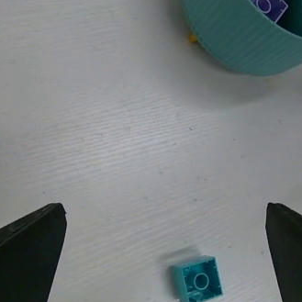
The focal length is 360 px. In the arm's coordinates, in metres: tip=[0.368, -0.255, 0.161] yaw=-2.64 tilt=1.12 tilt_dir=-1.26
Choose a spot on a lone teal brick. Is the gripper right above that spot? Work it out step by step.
Lone teal brick: pixel (198, 282)
Where the gripper would land: (101, 227)
Offset right in the picture ~ 0.078 m
Offset up in the picture ~ -0.044 m
Picture right, in the arm's axes = (cos(yaw), sin(yaw)) = (cos(-2.64), sin(-2.64)) = (-0.877, -0.481)
Picture up, in the arm's axes = (-sin(yaw), cos(yaw)) = (0.481, -0.877)
Move = offset right * picture right + offset up * picture up = 0.078 * (-0.877, -0.481) + (-0.044) * (0.481, -0.877) = (-0.090, 0.001) m
New position = tip + move = (0.368, -0.255) + (-0.090, 0.001) = (0.278, -0.254) m
Distance to move = sqrt((-0.090)**2 + 0.001**2) = 0.090 m
Lined up (within 0.02 m)? 0.090 >= 0.02, so no
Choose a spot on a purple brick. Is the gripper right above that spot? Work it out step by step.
Purple brick: pixel (266, 2)
Where the gripper would land: (101, 227)
Offset right in the picture ~ 0.104 m
Offset up in the picture ~ 0.167 m
Picture right, in the arm's axes = (cos(yaw), sin(yaw)) = (cos(-2.64), sin(-2.64)) = (-0.877, -0.481)
Picture up, in the arm's axes = (-sin(yaw), cos(yaw)) = (0.481, -0.877)
Move = offset right * picture right + offset up * picture up = 0.104 * (-0.877, -0.481) + 0.167 * (0.481, -0.877) = (-0.011, -0.196) m
New position = tip + move = (0.368, -0.255) + (-0.011, -0.196) = (0.357, -0.451) m
Distance to move = sqrt((-0.011)**2 + (-0.196)**2) = 0.196 m
Lined up (within 0.02 m)? 0.196 >= 0.02, so no
